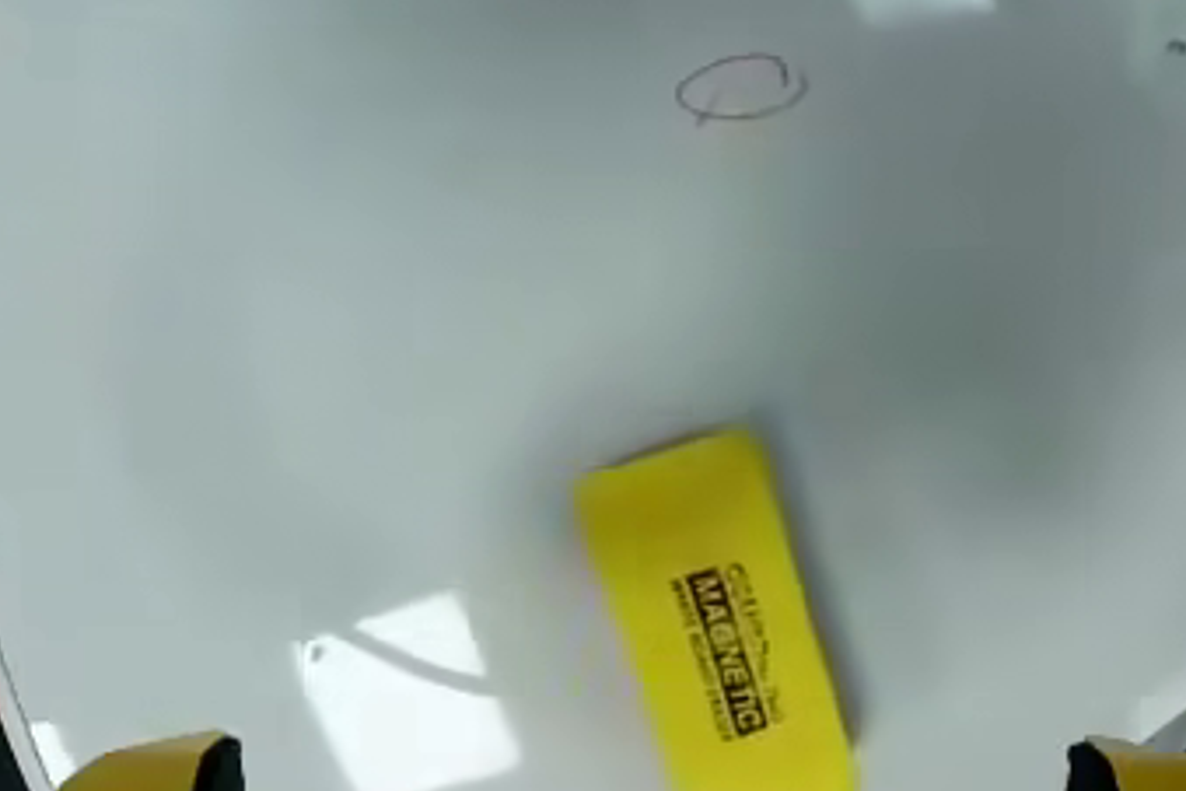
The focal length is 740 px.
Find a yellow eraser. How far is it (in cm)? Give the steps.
Location: (687, 540)
Endpoints: (639, 667), (806, 614)
Apparent size = √((806 - 639)² + (667 - 614)²) = 175 px
Actual size ≈ 4.4 cm
Depth = focal length × actual size / apparent size = 740 × 4.4 / 175 = 18.6 cm
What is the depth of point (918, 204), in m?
0.218
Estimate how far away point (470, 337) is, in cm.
21.1
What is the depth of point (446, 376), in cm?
21.0
